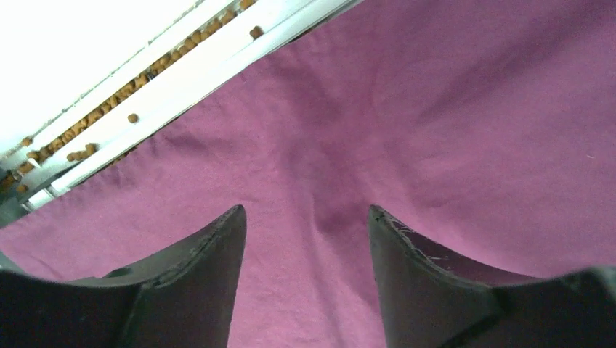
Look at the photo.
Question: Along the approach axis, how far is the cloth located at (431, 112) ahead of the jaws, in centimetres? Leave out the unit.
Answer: 4.6

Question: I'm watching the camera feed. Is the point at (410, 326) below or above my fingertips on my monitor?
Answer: below

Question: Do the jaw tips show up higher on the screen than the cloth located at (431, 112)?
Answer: no

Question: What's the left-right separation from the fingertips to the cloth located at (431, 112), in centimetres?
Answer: 6.4 right

